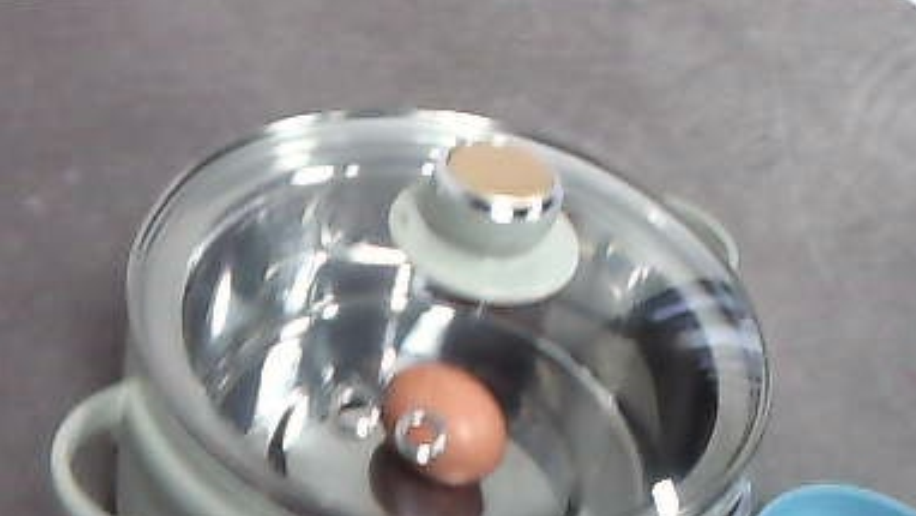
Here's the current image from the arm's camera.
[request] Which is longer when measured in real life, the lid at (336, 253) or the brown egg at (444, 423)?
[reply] The lid.
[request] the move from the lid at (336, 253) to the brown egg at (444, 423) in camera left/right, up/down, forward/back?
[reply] Right: 4.7 centimetres, down: 7.0 centimetres and back: 1.8 centimetres.
